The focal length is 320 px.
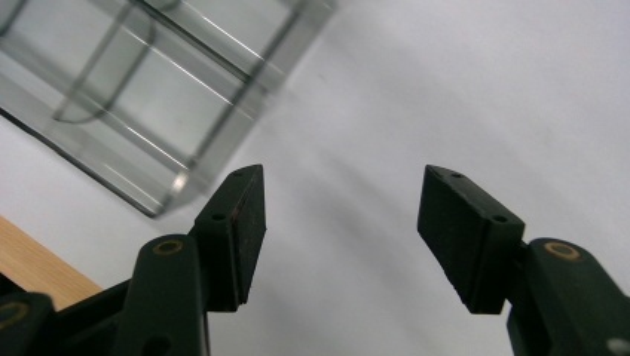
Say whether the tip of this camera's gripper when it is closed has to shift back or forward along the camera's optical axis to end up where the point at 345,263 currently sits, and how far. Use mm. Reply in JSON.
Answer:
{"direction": "forward", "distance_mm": 47}

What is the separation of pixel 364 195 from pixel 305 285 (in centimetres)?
5.4

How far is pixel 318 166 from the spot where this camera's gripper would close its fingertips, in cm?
4.6

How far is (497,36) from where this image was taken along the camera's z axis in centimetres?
15.2

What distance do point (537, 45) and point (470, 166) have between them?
66mm

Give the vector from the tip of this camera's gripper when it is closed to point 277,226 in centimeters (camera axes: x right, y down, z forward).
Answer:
(-2.7, 1.5, 4.6)

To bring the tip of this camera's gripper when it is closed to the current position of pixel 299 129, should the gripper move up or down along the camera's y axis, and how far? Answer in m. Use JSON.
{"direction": "up", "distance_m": 0.032}

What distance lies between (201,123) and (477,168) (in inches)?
5.31

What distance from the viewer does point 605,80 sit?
15.5 cm

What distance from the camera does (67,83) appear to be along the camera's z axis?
0.494 feet

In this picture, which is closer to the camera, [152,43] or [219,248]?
[219,248]

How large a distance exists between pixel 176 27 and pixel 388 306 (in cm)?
16.9

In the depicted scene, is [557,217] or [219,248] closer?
[219,248]

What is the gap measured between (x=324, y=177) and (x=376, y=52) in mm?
64

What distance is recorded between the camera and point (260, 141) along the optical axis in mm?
154

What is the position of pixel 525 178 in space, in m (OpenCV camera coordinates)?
(0.104, 0.000, 0.158)

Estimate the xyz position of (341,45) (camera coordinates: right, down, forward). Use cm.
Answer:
(1.3, -6.3, 15.2)

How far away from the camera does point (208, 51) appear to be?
0.492 ft

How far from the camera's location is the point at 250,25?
15.0cm

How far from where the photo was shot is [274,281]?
0.525 ft

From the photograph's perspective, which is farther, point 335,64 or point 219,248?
point 335,64

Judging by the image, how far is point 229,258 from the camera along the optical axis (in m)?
0.073

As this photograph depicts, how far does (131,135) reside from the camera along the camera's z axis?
15.2cm

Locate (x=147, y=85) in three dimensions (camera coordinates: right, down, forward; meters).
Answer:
(-0.078, -0.044, 0.151)

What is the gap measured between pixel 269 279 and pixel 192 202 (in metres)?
0.054
